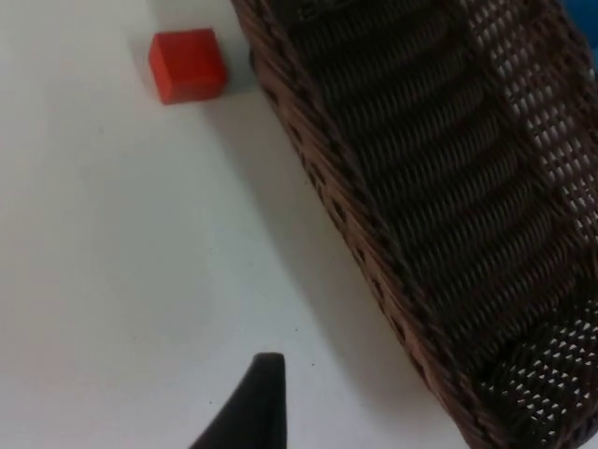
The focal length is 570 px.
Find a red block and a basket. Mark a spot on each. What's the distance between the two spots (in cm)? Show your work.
Red block: pixel (185, 60), depth: about 28.5 cm
Basket: pixel (439, 119), depth: about 35.6 cm
Offset in the image plane: about 14.4 cm
Depth offset = 35.6 - 28.5 = 7.1 cm
Distance = sqrt(offset in the image plane^2 + depth offset^2) = sqrt(14.4^2 + 7.1^2) = 16.1 cm
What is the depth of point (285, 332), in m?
0.304
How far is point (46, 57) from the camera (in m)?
0.288
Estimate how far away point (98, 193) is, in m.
0.283
